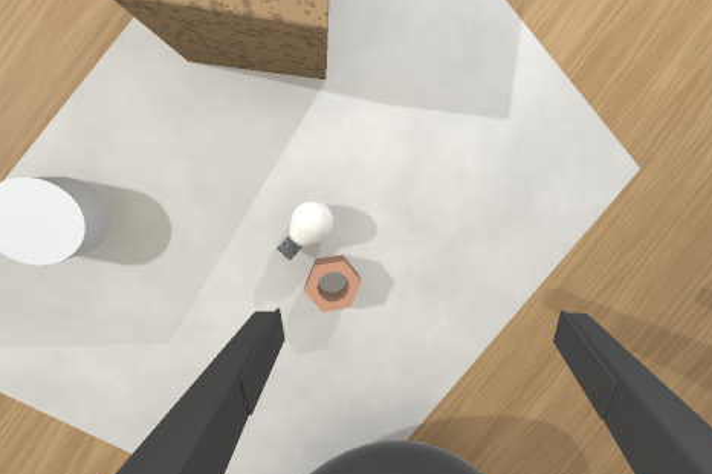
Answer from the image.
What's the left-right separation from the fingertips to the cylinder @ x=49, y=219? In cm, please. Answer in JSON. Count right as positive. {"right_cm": -18.7}
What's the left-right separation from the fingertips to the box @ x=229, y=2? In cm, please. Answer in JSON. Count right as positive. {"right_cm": -7.0}
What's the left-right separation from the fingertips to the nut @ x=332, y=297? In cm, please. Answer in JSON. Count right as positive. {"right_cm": -5.0}
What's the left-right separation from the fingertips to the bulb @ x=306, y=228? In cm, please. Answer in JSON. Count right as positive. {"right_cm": -6.0}
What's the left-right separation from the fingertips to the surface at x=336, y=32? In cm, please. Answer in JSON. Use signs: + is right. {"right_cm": -4.4}
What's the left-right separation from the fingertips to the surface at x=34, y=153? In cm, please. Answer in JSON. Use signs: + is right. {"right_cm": -20.9}
